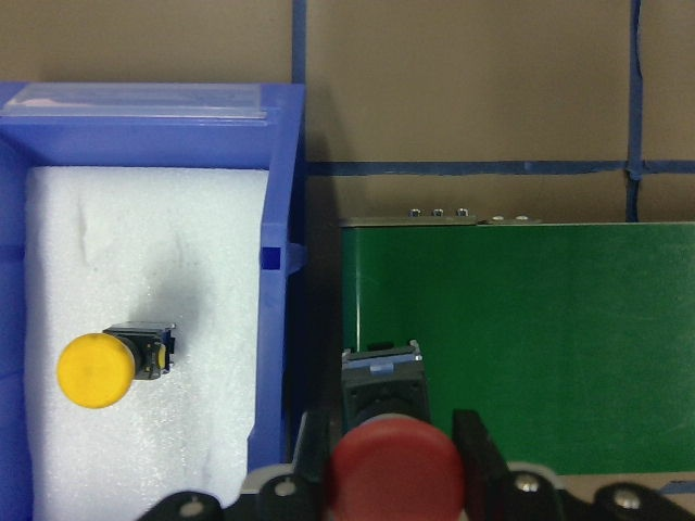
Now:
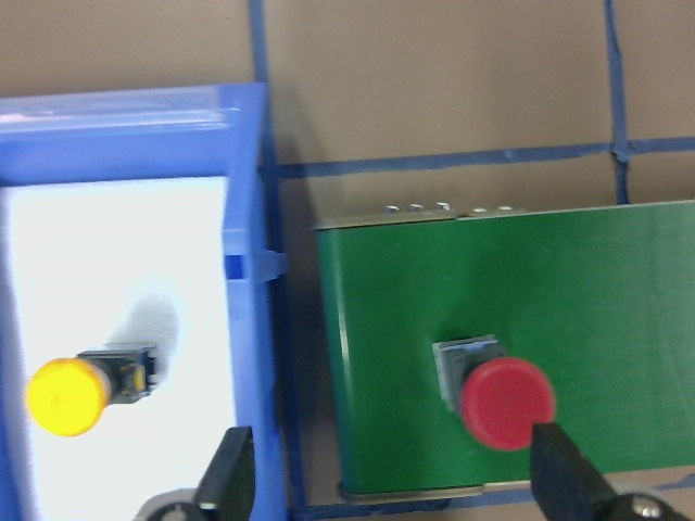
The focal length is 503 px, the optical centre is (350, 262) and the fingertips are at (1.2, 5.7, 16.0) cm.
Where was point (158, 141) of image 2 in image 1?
[200, 134]
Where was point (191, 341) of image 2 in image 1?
[211, 324]
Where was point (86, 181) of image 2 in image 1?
[123, 166]
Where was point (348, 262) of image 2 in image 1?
[369, 258]
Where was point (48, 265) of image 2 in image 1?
[80, 243]
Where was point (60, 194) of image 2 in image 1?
[96, 176]
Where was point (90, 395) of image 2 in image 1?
[118, 371]
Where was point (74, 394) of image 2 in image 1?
[103, 369]
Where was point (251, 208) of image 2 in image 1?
[289, 204]
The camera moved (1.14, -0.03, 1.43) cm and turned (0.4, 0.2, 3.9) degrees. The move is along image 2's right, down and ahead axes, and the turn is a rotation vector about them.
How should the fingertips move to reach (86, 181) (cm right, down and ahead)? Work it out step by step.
Match in image 1: (123, 166)
Lens distortion: small
Corrected for the turn = (123, 166) rotated by (-0.4, -0.2, -3.9) degrees = (115, 185)
Disparity in x = 115 − 86 = 29 px
Pixels from centre = 115 − 350 = -235 px
Depth = (focal length × move right − pixels from centre × move ahead) / disparity = (503 × 1.14 − (-235) × 1.43) / 29 = (573.42 − (-336.05)) / 29 = 909.47 / 29 = 31.4 cm
Right of the camera = (x − centre x) × depth / focal length = (86 − 350) × 31.4 / 503 = -16.5 cm
Down from the camera = (y − centre y) × depth / focal length = (181 − 262) × 31.4 / 503 = -5.1 cm
From the fingertips = (right, down, depth) − fingertips = (-16.5, -5.1, 31.4) − (1.2, 5.7, 16.0) = (-17.7, -10.8, 15.4) cm
Between the fingers? no
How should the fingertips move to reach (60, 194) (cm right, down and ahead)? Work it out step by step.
Match in image 1: (96, 176)
Lens distortion: small
Corrected for the turn = (96, 176) rotated by (-0.4, -0.2, -3.9) degrees = (89, 197)
Disparity in x = 89 − 60 = 29 px
Pixels from centre = 89 − 350 = -261 px
Depth = (focal length × move right − pixels from centre × move ahead) / disparity = (503 × 1.14 − (-261) × 1.43) / 29 = (573.42 − (-373.23)) / 29 = 946.65 / 29 = 32.6 cm
Right of the camera = (x − centre x) × depth / focal length = (60 − 350) × 32.6 / 503 = -18.8 cm
Down from the camera = (y − centre y) × depth / focal length = (194 − 262) × 32.6 / 503 = -4.4 cm
From the fingertips = (right, down, depth) − fingertips = (-18.8, -4.4, 32.6) − (1.2, 5.7, 16.0) = (-20.0, -10.1, 16.6) cm
Between the fingers? no
